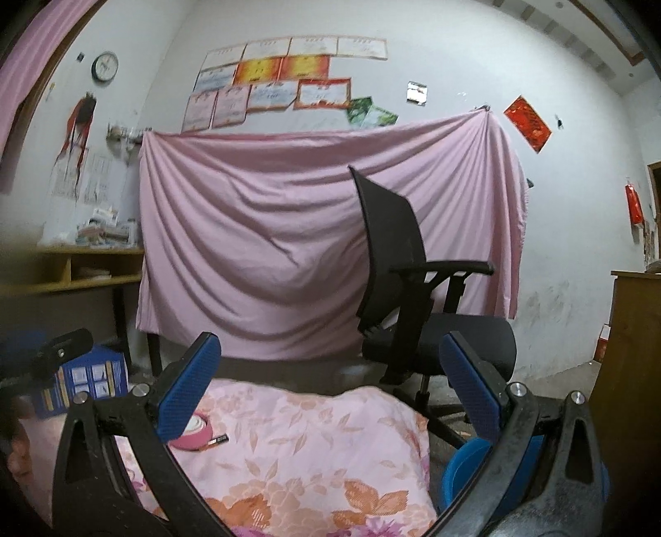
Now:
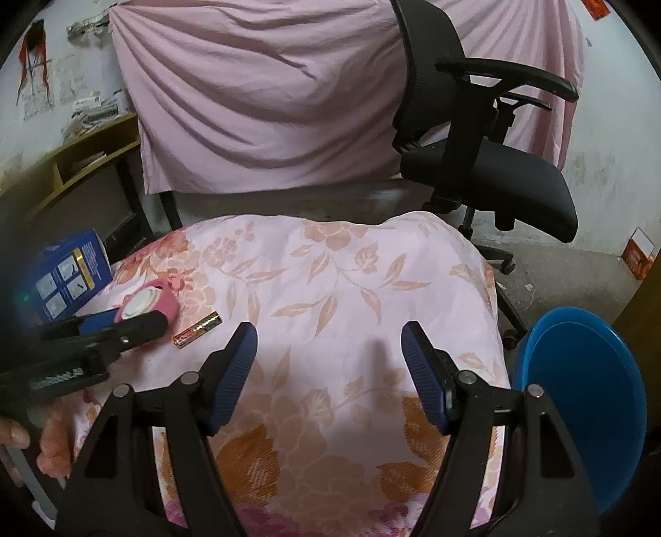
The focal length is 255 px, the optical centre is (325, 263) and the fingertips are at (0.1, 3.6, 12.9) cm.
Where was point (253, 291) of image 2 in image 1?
[253, 428]
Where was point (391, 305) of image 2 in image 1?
[338, 439]
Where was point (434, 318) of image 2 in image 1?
[363, 446]
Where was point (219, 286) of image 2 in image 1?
[229, 423]
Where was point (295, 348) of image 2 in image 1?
[281, 459]
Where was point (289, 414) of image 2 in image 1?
[277, 489]
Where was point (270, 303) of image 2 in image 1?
[265, 436]
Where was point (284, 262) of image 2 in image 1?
[273, 414]
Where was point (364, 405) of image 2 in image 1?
[322, 485]
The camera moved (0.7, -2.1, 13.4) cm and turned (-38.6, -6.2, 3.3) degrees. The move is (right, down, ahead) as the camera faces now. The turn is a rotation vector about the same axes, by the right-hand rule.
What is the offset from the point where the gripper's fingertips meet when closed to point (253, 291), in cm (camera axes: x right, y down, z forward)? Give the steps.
Same point in image 1: (253, 428)
Lens distortion: too large to triangulate
Depth by eye ≈ 18.8 cm
Right of the camera ≈ -5.6 cm
Down from the camera ≈ 2.1 cm
From the fingertips = (right, down, depth) - fingertips = (-5.6, 2.1, 18.8) - (0.1, 3.6, 12.9) = (-5.7, -1.5, 5.9) cm
Is that point where the fingertips would close? no
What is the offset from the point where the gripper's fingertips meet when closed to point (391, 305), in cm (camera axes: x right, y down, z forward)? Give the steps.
Same point in image 1: (338, 439)
Lens distortion: too large to triangulate
Depth by eye ≈ 16.1 cm
Right of the camera = (x - centre x) * depth / focal length = (391 - 325) * 16.1 / 255 = 4.2 cm
Down from the camera = (y - centre y) * depth / focal length = (305 - 263) * 16.1 / 255 = 2.7 cm
From the fingertips = (right, down, depth) - fingertips = (4.2, 2.7, 16.1) - (0.1, 3.6, 12.9) = (4.1, -0.9, 3.2) cm
Is that point where the fingertips would close? no
